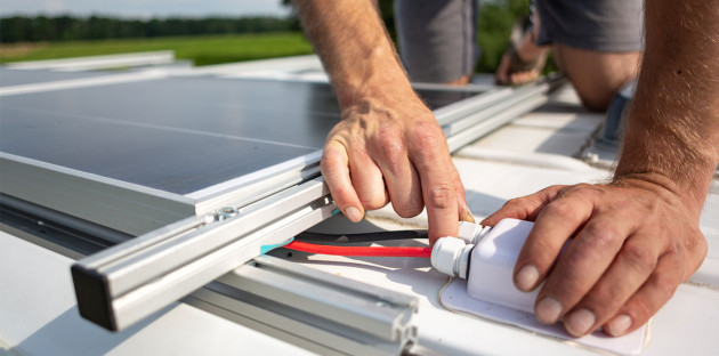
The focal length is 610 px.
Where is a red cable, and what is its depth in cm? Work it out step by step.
Pixel: (358, 250)
Endpoints: (283, 247), (430, 253)
Span in the image = √((430 - 283)² + (253 - 247)²) = 147 px
Real span ≈ 8.7 cm
Depth = focal length × real span / span in the image = 610 × 8.7 / 147 = 36.1 cm
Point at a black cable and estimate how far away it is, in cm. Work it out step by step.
Pixel: (361, 236)
Endpoints: (295, 239), (427, 234)
Span in the image = √((427 - 295)² + (239 - 234)²) = 132 px
Real span ≈ 8.3 cm
Depth = focal length × real span / span in the image = 610 × 8.3 / 132 = 38.4 cm
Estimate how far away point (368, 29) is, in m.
0.503
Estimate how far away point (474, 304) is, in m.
0.319
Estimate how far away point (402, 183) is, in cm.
37.6
